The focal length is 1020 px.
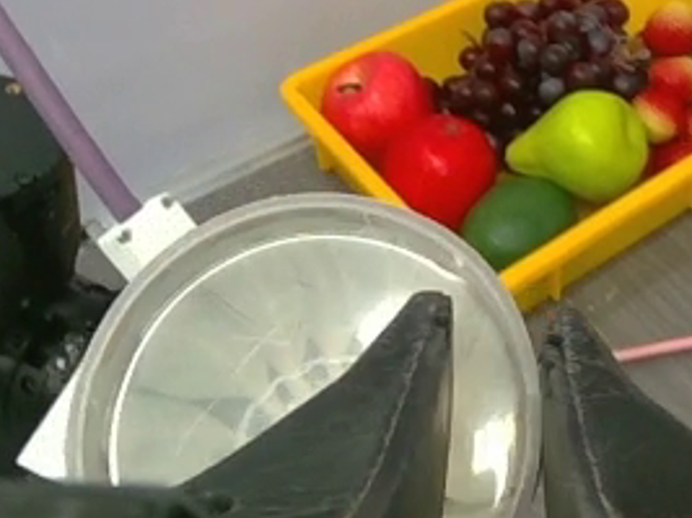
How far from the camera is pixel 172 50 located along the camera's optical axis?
0.76 m

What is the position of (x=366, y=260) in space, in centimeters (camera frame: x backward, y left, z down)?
(-16.2, -0.4, 0.0)

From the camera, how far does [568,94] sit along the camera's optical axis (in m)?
0.66

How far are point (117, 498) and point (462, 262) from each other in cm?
11.7

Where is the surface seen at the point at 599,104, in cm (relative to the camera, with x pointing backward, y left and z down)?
(-62.4, -16.1, -9.8)

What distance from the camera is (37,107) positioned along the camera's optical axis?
0.30 m

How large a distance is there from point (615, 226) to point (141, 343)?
0.49 m

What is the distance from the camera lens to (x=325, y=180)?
74.5 cm

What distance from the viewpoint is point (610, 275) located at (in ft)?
2.13

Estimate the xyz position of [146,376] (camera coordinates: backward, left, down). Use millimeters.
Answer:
(-161, 29, 18)

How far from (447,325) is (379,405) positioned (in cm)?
3.9

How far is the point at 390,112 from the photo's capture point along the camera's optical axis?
68.3 centimetres

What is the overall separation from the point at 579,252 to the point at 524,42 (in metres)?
0.16

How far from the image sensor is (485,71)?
69.8 cm

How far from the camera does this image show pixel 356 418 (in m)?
0.10

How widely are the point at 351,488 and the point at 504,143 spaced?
0.63 meters

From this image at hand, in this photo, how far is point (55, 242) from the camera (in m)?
0.32
